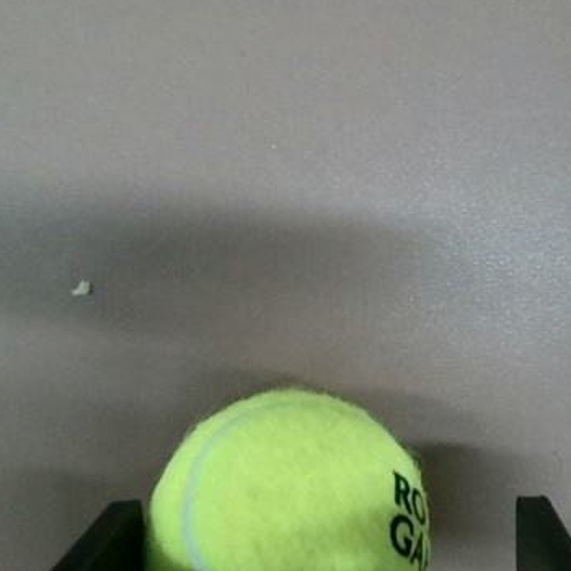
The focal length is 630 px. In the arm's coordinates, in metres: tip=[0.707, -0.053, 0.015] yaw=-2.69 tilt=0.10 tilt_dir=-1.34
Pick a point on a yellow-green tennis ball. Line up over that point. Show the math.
Yellow-green tennis ball: at (291, 547)
Where the gripper would land: (331, 511)
Gap right in the image ≈ -0.007 m
Gap up in the image ≈ 0.007 m (as if seen from straight overhead; perspective puts the point's pixel below the landing spot)
Image right, in the arm's axes = (cos(yaw), sin(yaw)) = (cos(-2.69), sin(-2.69)) = (-0.900, -0.436)
Image up, in the arm's axes = (-sin(yaw), cos(yaw)) = (0.436, -0.900)
Move = gap right × image right + gap up × image up = -0.007 × (-0.900, -0.436) + 0.007 × (0.436, -0.900) = (0.009, -0.003) m
Goal = tip + move = (0.707, -0.053) + (0.009, -0.003) = (0.716, -0.056) m
Distance to move = √(0.009² + (-0.003)²) = 0.009 m
Lined up before moving (within 0.02 m)? 0.009 < 0.02, so yes
